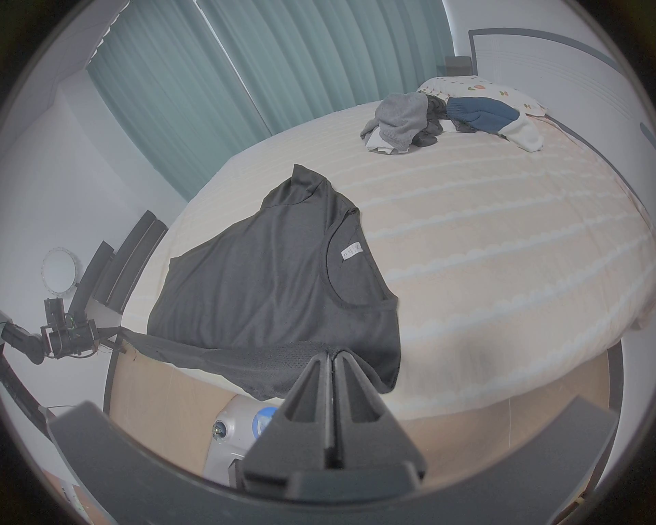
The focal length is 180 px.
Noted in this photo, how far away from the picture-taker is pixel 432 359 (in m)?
0.15

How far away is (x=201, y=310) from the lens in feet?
0.98

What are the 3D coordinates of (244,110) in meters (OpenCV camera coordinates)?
(-0.736, -1.345, 1.166)

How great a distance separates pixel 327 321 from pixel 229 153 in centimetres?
203.5

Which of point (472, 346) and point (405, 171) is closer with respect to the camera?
point (472, 346)

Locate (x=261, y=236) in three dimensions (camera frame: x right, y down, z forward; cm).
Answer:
(-14.0, -5.5, 35.8)

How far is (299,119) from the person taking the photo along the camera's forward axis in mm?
1234

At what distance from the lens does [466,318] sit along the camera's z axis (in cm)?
15.9

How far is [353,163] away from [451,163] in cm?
23.7

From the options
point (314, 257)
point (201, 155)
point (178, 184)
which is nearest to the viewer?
point (314, 257)

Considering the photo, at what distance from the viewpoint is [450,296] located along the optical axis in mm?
179

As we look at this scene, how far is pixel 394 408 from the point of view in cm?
14.5

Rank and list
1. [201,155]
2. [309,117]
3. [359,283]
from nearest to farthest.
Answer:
[359,283]
[309,117]
[201,155]

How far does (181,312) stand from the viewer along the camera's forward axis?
1.046 feet

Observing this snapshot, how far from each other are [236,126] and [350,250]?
1.85m

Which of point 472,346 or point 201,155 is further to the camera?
point 201,155

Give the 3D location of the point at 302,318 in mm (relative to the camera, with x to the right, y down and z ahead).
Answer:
(-33, 73, 224)

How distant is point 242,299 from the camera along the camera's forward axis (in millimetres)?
280

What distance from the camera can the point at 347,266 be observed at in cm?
25.2

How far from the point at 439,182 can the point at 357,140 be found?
36.3cm

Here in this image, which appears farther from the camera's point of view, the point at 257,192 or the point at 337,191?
the point at 257,192

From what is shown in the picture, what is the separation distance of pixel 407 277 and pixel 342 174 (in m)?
0.31

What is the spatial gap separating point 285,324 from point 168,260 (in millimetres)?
642
